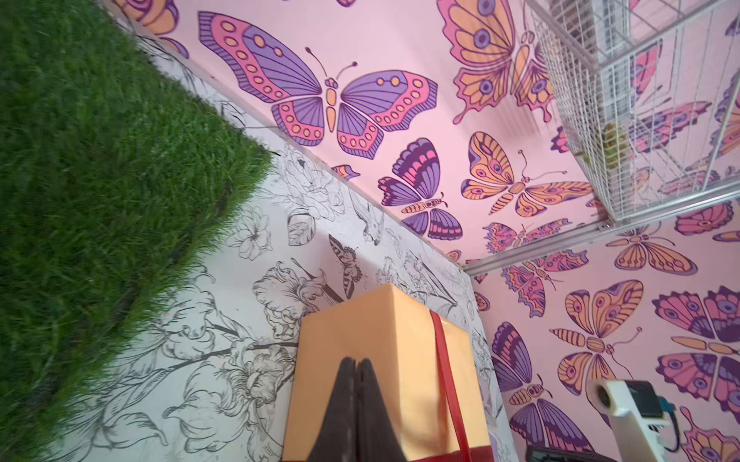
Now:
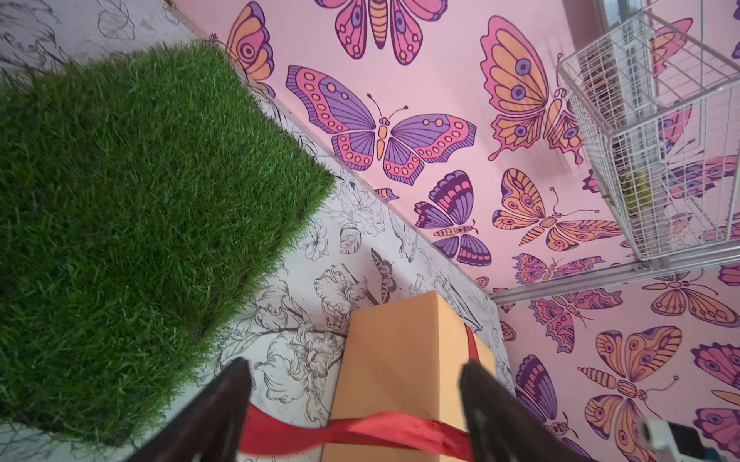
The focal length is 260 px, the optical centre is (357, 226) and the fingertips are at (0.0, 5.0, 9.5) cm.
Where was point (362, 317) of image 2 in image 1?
[312, 324]
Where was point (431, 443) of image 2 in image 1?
out of view
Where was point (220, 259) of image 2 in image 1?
[83, 280]
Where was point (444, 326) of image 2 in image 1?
[402, 322]
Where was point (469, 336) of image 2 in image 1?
[436, 323]
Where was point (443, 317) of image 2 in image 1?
[401, 311]
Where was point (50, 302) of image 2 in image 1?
out of view
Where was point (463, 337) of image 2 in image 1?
[428, 326]
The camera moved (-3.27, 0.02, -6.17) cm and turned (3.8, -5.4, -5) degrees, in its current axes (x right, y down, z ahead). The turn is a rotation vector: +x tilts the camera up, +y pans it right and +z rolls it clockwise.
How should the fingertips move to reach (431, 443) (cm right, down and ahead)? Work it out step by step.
In image 1: out of view, so can't triangulate
Depth by eye ≈ 21.1 cm
Right of the camera ≈ 6.1 cm
Down from the camera ≈ 16.6 cm
Offset = (right, down, depth) − fingertips = (6.1, 16.6, 21.1) − (0.0, 5.0, 9.5) = (6.1, 11.6, 11.6) cm
Between the fingers? no
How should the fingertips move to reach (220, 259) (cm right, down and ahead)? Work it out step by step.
In image 1: (83, 280)
Lens distortion: small
Without the rotation = (83, 280) rotated by (-3.8, 5.4, 5) degrees = (123, 271)
Parallax in x = 123 − 220 = -97 px
Pixels from centre = 123 − 357 = -234 px
Depth = (focal length × move right − pixels from centre × move ahead) / parallax = (260 × (-3.27) − (-234) × (-6.17)) / (-97) = (-850.2 − 1443.78) / (-97) = -2293.98 / (-97) = 23.6 cm
Right of the camera ≈ -12.5 cm
Down from the camera ≈ 2.8 cm
Offset = (right, down, depth) − fingertips = (-12.5, 2.8, 23.6) − (0.0, 5.0, 9.5) = (-12.5, -2.2, 14.1) cm
Between the fingers? no
